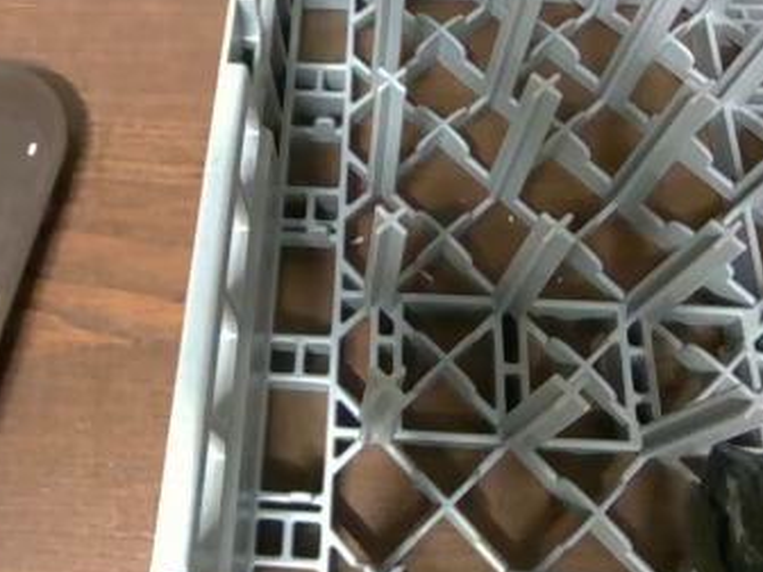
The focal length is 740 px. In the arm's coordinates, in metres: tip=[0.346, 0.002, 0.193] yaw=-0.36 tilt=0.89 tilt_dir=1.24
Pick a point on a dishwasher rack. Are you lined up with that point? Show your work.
Dishwasher rack: at (627, 219)
Where the gripper would land if lowered straight down: (341, 567)
Error right in the image ~ 0.125 m
Error up in the image ~ 0.140 m
Image right, in the arm's axes = (cos(yaw), sin(yaw)) = (cos(-0.36), sin(-0.36)) = (0.936, -0.352)
Image up, in the arm's axes = (-sin(yaw), cos(yaw)) = (0.352, 0.936)
Move = error right * image right + error up * image up = 0.125 * (0.936, -0.352) + 0.140 * (0.352, 0.936) = (0.166, 0.087) m
New position = tip + move = (0.346, 0.002) + (0.166, 0.087) = (0.512, 0.089) m
Length of the move = sqrt(0.166**2 + 0.087**2) = 0.187 m
Lined up (within 0.02 m)? 0.187 >= 0.02, so no
